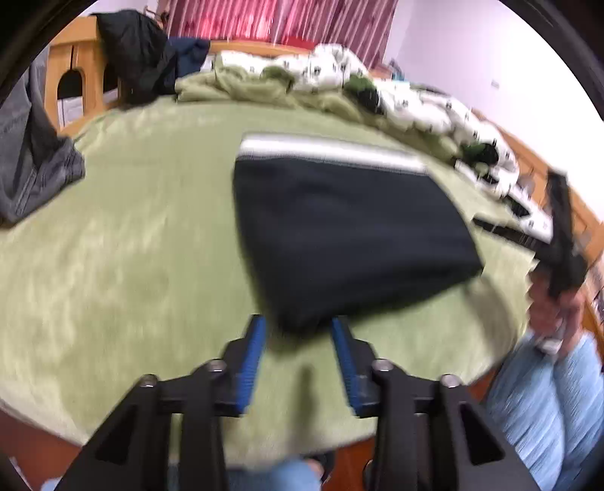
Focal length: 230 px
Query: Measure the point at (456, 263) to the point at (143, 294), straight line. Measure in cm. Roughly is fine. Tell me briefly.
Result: The point at (143, 294) lies at a distance from the point at (456, 263) of about 32 cm.
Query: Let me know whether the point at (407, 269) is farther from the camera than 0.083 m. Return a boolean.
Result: true
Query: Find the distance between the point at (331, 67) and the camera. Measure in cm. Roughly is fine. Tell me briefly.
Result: The distance from the camera to the point at (331, 67) is 61 cm.
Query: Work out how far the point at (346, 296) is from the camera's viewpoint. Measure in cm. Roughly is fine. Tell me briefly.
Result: From the viewpoint of this photo, the point at (346, 296) is 15 cm away.
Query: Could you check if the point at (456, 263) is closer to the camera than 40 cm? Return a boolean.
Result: true
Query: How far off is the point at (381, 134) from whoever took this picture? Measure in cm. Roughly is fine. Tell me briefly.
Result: The distance between the lens and the point at (381, 134) is 75 cm.
